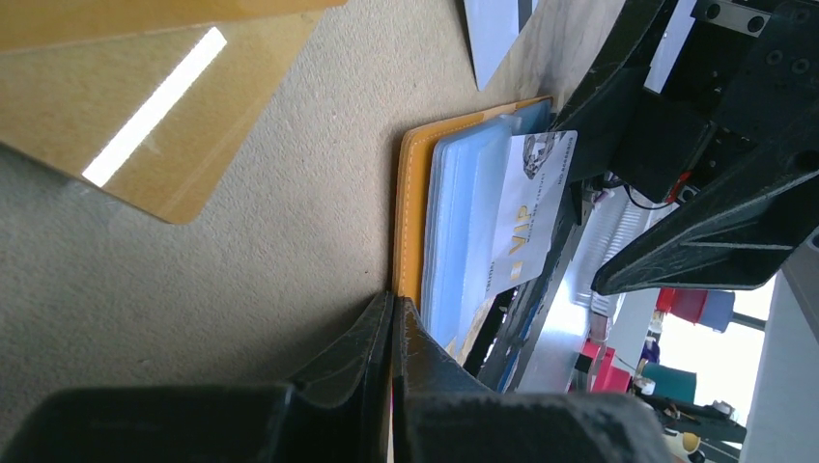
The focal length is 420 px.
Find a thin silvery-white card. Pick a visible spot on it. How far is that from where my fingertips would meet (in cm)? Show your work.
Where the fingertips would meet: at (393, 303), depth ≈ 14.8 cm
Thin silvery-white card: at (541, 151), depth ≈ 19.5 cm
Ahead = object depth - fingertip depth = 19.5 - 14.8 = 4.7 cm
Right of the fingertips ≈ 6.7 cm
Down from the fingertips ≈ -6.4 cm
Distance = √(ahead² + right² + down²) = √(4.7² + 6.7² + (-6.4)²) = 10.4 cm
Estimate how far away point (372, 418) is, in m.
0.08
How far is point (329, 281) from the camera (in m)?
0.12
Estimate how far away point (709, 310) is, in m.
2.35
